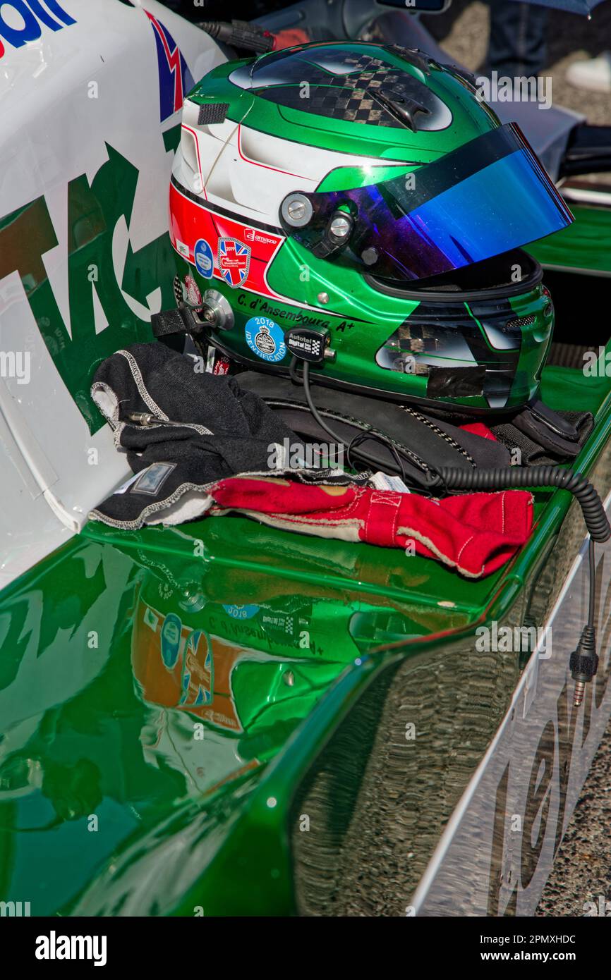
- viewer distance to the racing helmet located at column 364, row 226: 116 centimetres
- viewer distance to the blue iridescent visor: 115 centimetres
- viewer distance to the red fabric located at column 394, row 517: 110 centimetres
